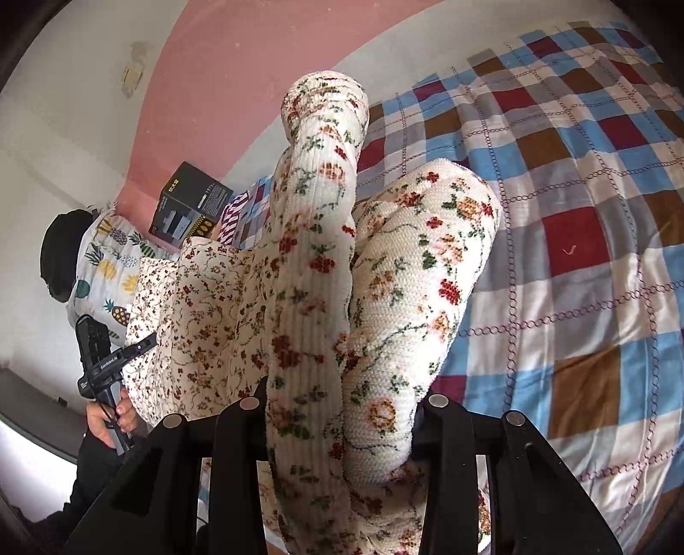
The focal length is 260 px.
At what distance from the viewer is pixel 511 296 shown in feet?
0.69

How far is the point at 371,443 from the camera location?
0.06m

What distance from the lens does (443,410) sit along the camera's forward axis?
0.240 ft

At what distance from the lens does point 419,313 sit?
73 mm

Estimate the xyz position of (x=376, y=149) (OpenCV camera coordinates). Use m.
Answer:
(0.073, -0.270, 0.467)

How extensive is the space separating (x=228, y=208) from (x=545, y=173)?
3.280 feet

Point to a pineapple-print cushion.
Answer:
(111, 264)

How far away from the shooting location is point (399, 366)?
2.71 inches

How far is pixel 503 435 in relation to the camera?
6.1cm

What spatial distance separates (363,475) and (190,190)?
1.05m

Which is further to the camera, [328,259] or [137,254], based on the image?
[137,254]

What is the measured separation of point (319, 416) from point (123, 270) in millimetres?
975

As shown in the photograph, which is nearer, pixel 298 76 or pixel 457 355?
pixel 457 355

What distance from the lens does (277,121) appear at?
2.131 ft

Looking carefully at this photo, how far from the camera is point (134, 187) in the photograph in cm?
95.9

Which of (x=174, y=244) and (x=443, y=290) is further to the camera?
(x=174, y=244)

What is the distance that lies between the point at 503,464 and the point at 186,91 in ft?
3.20

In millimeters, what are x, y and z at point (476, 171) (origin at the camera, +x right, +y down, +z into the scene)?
(183, -154, 294)
